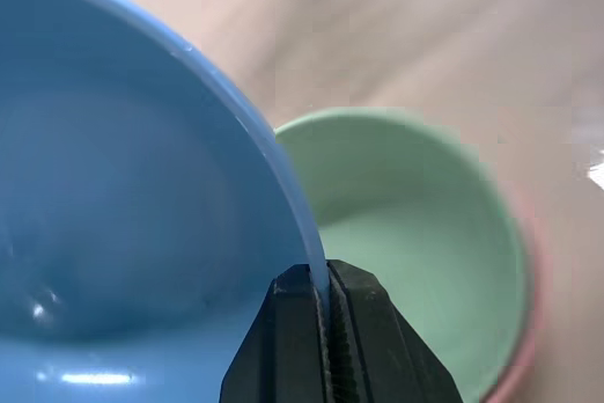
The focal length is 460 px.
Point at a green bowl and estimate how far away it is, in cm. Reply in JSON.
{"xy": [414, 237], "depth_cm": 22.3}
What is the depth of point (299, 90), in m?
0.304
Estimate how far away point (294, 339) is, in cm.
6.9
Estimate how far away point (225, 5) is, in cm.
37.4
